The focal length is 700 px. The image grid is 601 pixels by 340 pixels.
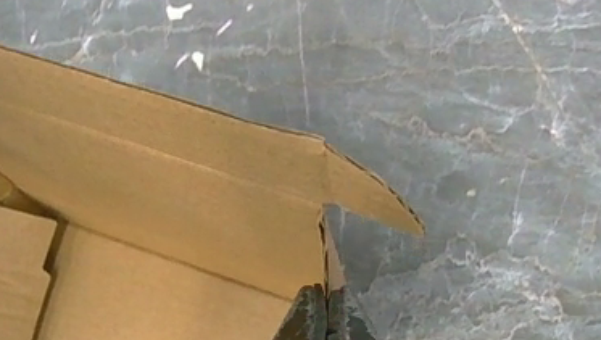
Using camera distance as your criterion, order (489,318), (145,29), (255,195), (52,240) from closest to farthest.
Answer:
(255,195) < (489,318) < (52,240) < (145,29)

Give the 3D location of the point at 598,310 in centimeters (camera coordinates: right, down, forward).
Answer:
(10.3, 4.8, 23.1)

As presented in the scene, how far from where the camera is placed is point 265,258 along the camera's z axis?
0.651 ft

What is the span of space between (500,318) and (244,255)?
0.095 metres

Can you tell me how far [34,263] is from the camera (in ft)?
0.821

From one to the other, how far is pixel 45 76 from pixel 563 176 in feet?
0.594

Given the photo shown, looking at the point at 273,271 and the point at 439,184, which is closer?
the point at 273,271

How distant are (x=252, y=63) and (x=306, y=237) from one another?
138 mm

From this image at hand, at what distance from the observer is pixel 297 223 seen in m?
0.156

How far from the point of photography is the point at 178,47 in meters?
0.293

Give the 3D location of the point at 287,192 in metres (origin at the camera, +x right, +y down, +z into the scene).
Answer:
(-0.002, 0.005, 0.141)

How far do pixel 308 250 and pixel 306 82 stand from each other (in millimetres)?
118

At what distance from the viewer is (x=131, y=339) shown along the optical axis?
0.246 meters

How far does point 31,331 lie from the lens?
0.820ft

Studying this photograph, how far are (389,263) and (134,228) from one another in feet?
0.294

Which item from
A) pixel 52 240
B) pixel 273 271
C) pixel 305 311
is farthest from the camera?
pixel 52 240

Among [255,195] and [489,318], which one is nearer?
[255,195]

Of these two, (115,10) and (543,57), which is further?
(115,10)

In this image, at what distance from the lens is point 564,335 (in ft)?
0.755

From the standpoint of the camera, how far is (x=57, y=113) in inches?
6.05

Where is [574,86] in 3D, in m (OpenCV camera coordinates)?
(0.103, -0.031, 0.259)

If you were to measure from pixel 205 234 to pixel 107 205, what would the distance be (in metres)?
0.035

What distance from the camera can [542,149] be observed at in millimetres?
253
